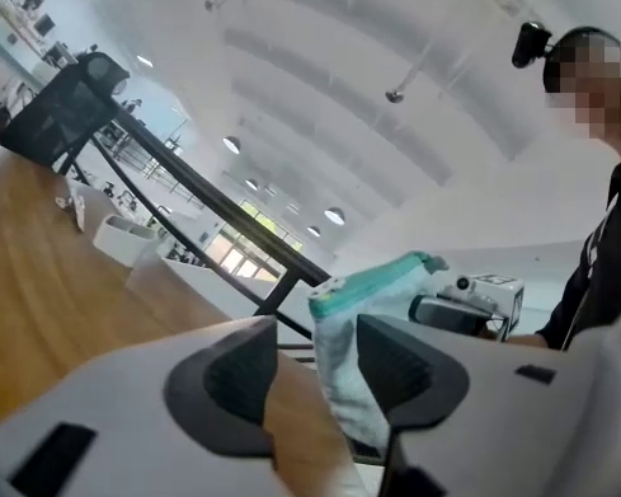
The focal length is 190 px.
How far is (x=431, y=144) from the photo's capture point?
2.51m

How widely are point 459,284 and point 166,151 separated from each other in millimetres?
1003

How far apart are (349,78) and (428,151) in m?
1.81

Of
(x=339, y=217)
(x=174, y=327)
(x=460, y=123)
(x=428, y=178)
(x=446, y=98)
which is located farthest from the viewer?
(x=339, y=217)

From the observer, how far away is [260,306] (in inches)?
27.42

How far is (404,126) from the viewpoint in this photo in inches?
100.03

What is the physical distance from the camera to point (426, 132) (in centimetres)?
238.5

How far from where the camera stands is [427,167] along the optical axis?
2945 millimetres

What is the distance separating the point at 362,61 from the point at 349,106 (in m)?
0.92

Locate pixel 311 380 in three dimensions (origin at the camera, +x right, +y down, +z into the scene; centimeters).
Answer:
(0.2, 38.1, 50.2)

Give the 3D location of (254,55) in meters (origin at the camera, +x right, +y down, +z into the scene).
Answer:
(-1.158, -3.780, 2.581)

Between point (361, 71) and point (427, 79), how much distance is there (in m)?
1.02

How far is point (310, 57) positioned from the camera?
224.3cm

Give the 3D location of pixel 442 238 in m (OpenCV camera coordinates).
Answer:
(1.964, -0.108, 2.500)

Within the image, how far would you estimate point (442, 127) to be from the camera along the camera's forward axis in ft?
6.87

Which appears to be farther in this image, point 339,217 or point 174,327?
point 339,217

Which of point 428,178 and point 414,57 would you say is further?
point 428,178

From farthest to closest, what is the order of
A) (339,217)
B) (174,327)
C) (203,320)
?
(339,217), (203,320), (174,327)

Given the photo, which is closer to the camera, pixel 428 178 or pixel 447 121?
pixel 447 121

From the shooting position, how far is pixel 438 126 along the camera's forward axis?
212.3 centimetres

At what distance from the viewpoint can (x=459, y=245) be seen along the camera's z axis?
2080 millimetres

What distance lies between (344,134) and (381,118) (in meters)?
0.87

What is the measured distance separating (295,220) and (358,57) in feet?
17.04
